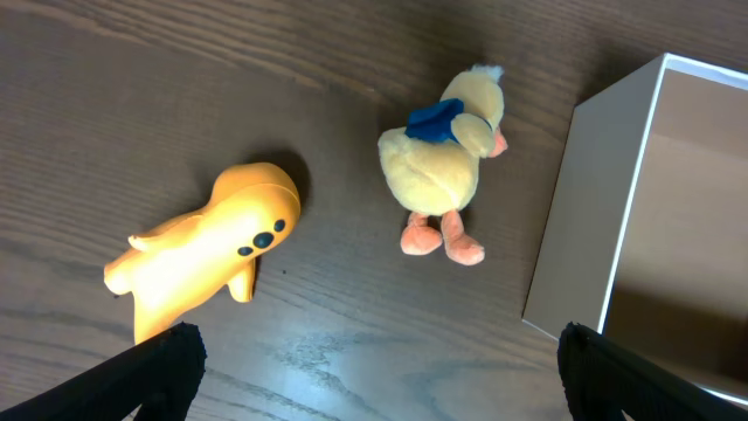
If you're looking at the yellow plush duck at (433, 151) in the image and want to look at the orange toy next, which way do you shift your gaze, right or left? left
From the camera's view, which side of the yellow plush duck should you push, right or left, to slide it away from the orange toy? left
